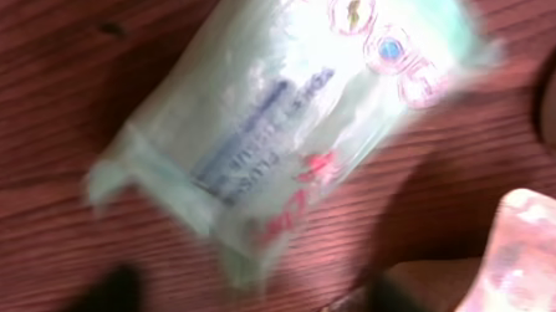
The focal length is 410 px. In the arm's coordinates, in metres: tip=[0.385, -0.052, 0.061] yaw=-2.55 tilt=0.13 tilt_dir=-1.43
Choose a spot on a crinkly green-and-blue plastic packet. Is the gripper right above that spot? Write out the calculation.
Crinkly green-and-blue plastic packet: pixel (338, 40)
Going straight down, the gripper lands at: (240, 207)
Error right in the image ≈ 0.028 m
Error up in the image ≈ 0.053 m
Image right, in the arm's axes = (cos(yaw), sin(yaw)) = (cos(-2.55), sin(-2.55)) = (-0.830, -0.558)
Image up, in the arm's axes = (-sin(yaw), cos(yaw)) = (0.558, -0.830)
Move = error right × image right + error up × image up = 0.028 × (-0.830, -0.558) + 0.053 × (0.558, -0.830) = (0.006, -0.060) m
New position = tip + move = (0.385, -0.052) + (0.006, -0.060) = (0.391, -0.112) m
Length of the move = √(0.006² + (-0.060)²) = 0.060 m
Lined up (within 0.02 m)? 0.060 ≥ 0.02, so no
